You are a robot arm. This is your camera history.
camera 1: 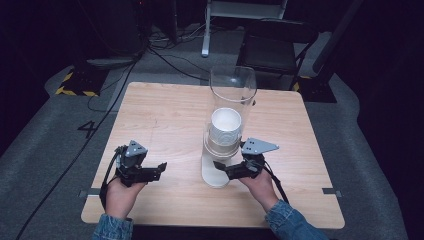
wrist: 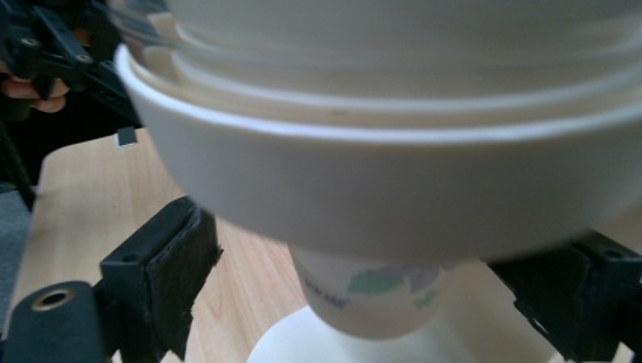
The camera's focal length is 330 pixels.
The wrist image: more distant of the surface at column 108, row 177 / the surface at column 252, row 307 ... the surface at column 108, row 177
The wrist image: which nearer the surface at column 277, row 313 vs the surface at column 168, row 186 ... the surface at column 277, row 313
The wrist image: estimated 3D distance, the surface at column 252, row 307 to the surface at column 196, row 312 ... 3.8 cm
